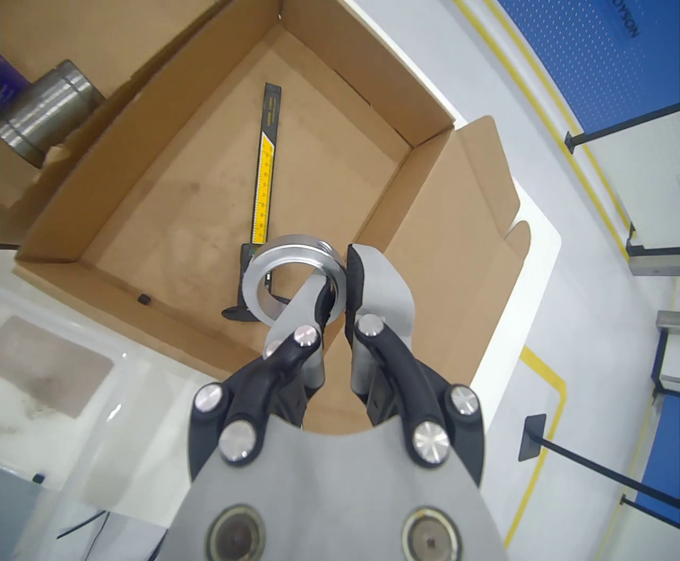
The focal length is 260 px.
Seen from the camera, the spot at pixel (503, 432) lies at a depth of 153.4 centimeters.
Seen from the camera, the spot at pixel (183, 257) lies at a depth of 22.6 centimeters.
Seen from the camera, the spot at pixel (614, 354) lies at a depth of 215.4 centimeters.
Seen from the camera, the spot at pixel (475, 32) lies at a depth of 150.8 centimeters.
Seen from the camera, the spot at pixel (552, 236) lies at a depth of 43.6 centimeters.
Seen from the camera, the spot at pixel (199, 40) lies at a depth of 17.4 centimeters.
